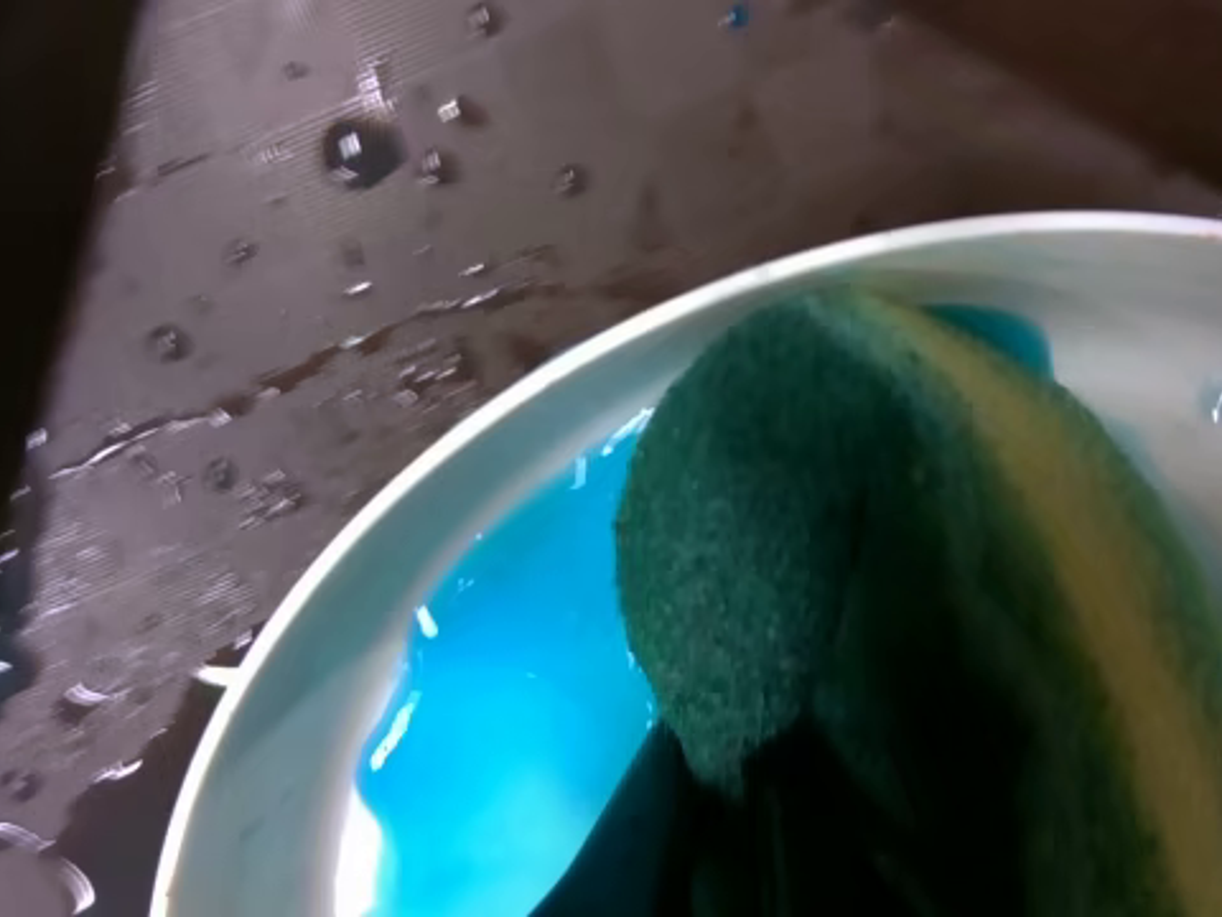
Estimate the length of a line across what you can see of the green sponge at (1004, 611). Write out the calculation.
Real span ≈ 4.9 cm
Endpoints: (908, 834), (1089, 416)
Span in the image = √((1089 - 908)² + (834 - 416)²) = 456 px
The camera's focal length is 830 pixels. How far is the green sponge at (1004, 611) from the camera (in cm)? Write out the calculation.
Distance from the camera = focal length × real span / span in the image = 830 × 4.9 / 456 = 8.9 cm
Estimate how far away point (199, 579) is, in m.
0.096
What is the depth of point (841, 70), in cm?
8.7
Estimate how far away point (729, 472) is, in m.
0.084
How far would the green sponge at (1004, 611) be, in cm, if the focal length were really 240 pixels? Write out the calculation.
Distance from the camera = focal length × real span / span in the image = 240 × 4.9 / 456 = 2.6 cm
